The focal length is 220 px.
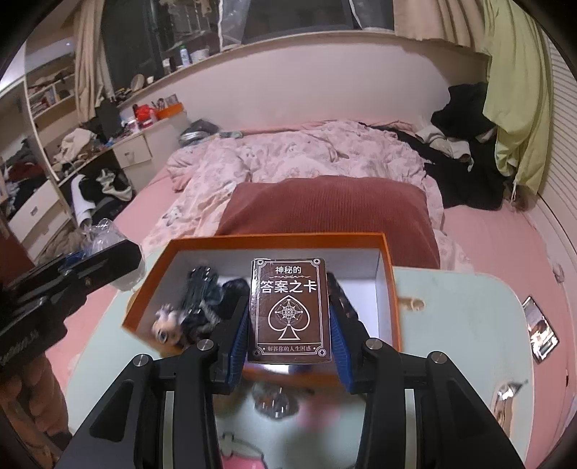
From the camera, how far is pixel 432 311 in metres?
0.193

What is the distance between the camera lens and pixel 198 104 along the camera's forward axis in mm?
1166

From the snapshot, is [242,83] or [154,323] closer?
[154,323]

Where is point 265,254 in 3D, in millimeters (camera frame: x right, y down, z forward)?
(-22, 10, 240)

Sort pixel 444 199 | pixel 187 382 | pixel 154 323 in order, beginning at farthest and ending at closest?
pixel 444 199
pixel 154 323
pixel 187 382

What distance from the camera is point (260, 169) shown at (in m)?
0.762

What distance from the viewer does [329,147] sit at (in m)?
0.823

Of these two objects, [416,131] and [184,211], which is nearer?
[184,211]

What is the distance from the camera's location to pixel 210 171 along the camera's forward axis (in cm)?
67.9

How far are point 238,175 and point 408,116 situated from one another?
0.989m

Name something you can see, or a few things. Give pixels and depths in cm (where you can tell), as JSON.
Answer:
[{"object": "photo card", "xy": [541, 332]}, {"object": "maroon pillow", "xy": [325, 209], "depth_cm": 29.0}, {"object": "brown card box", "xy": [289, 318], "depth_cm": 10.6}, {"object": "orange box", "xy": [274, 238], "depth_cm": 22.7}, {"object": "foil wrapper", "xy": [509, 390]}]

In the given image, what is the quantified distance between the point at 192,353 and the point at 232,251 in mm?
182

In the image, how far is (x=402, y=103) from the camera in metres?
0.895

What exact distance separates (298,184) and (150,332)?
0.284m

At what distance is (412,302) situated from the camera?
20.8 centimetres

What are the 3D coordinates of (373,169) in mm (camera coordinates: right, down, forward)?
(232, -199, 529)

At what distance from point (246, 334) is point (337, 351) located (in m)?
0.043

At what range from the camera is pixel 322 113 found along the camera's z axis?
107.8 centimetres
